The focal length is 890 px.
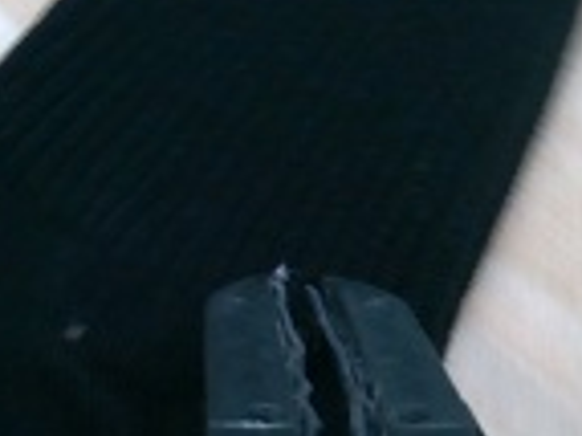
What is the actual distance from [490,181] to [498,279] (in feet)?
0.049

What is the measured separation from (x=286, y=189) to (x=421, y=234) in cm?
1.9

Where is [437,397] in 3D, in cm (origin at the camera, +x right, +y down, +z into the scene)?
(1.3, 1.6, 7.9)

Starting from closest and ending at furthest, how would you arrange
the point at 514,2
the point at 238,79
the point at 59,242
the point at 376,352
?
the point at 376,352 → the point at 59,242 → the point at 238,79 → the point at 514,2

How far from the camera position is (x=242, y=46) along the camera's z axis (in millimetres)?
143

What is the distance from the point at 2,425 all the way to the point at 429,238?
0.056 m

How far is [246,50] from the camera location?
143 millimetres

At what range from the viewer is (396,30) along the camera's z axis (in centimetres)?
14.5

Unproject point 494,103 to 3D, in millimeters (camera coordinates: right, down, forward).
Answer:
(32, -18, 145)

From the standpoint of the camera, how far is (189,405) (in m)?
0.098

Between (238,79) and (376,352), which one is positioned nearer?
(376,352)

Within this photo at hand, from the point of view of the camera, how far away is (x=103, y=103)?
13.3 cm

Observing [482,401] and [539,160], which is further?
[539,160]

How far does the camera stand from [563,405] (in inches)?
4.63

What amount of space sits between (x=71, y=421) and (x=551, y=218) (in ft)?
0.253

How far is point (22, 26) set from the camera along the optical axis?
153 mm

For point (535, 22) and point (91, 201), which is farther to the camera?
point (535, 22)

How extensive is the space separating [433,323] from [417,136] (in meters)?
0.026

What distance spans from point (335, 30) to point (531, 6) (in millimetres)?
36

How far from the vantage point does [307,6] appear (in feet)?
0.494

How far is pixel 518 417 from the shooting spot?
0.382ft

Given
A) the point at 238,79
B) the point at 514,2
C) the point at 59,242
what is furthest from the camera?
the point at 514,2

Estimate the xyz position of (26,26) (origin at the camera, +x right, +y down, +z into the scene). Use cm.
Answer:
(-4.6, -3.3, 15.3)
